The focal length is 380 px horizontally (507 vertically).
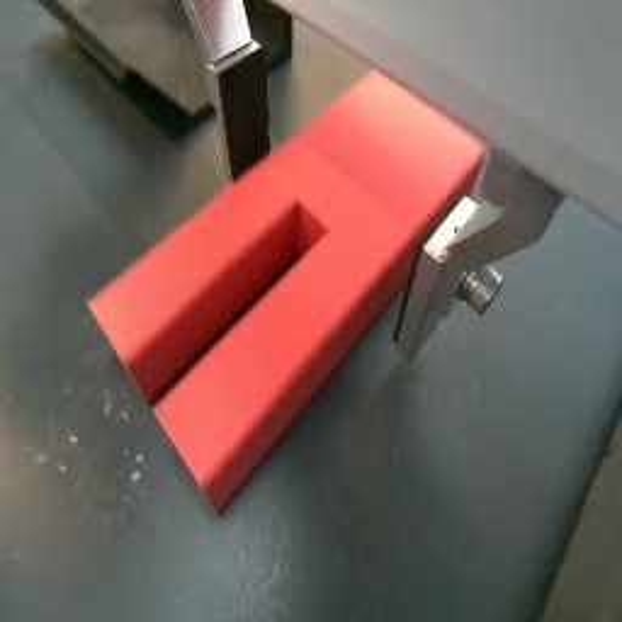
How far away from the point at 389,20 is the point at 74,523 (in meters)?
0.13

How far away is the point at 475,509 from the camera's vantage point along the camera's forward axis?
12.1 cm

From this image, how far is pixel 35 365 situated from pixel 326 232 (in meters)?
0.12

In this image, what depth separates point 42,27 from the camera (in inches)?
9.50

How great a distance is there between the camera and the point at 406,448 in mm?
130

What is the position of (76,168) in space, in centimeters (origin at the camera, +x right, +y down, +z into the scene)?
(-11.3, -5.3, 18.6)

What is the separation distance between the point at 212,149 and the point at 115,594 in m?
0.15

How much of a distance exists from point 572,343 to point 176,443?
5.88 inches

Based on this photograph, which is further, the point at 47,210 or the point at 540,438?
the point at 47,210

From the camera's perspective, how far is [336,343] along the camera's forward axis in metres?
0.13

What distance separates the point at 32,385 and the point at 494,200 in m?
0.16

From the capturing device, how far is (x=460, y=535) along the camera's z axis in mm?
118

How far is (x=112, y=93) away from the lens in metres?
0.21

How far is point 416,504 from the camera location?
122 mm

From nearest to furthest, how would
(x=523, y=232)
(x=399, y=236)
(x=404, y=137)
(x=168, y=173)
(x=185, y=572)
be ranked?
(x=523, y=232), (x=185, y=572), (x=399, y=236), (x=404, y=137), (x=168, y=173)

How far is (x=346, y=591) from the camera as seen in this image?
11.1 cm

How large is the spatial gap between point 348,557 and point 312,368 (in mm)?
45

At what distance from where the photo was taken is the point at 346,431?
13.2 cm

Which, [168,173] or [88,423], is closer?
[88,423]

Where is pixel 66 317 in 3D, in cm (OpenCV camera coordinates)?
(-9.4, 0.2, 15.0)

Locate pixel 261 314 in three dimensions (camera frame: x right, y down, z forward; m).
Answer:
(-0.014, 0.001, 0.123)

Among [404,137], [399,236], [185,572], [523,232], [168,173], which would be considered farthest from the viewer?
[168,173]
